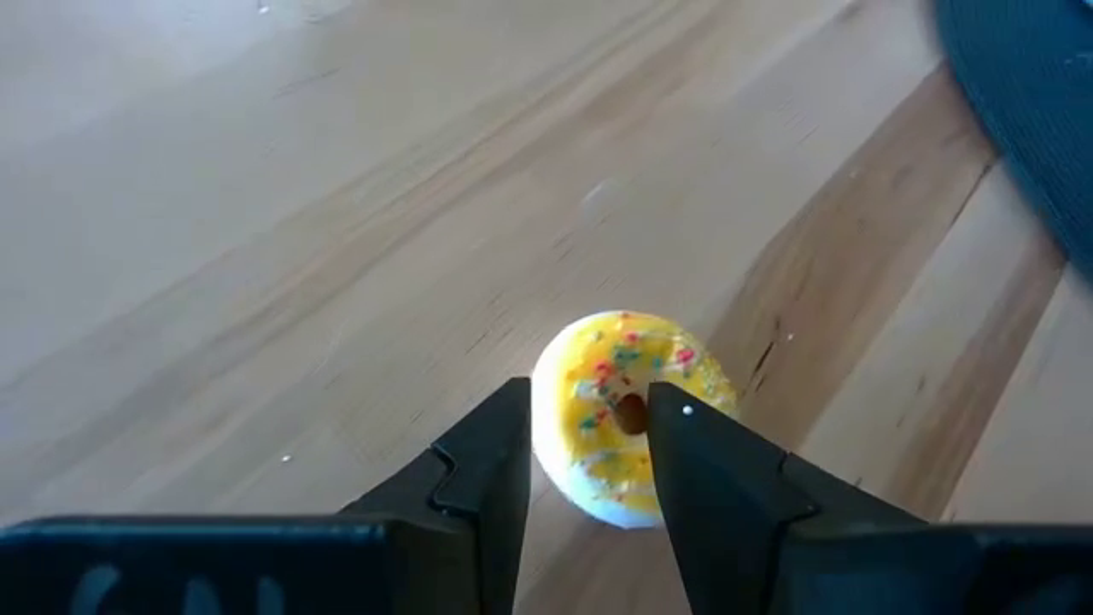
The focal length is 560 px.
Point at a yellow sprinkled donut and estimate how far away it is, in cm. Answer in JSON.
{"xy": [596, 448], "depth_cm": 11.3}
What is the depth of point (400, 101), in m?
0.151
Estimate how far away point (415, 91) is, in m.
0.154
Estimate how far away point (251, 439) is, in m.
0.114
